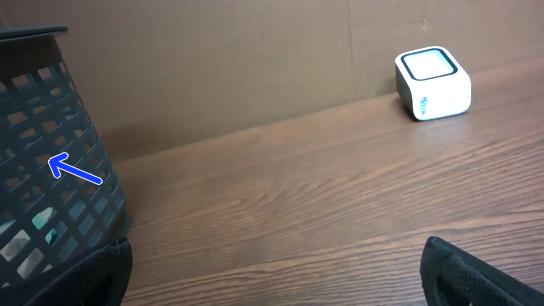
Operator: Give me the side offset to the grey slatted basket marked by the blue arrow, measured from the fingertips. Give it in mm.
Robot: left by 230
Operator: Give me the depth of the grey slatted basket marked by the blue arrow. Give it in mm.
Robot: 283
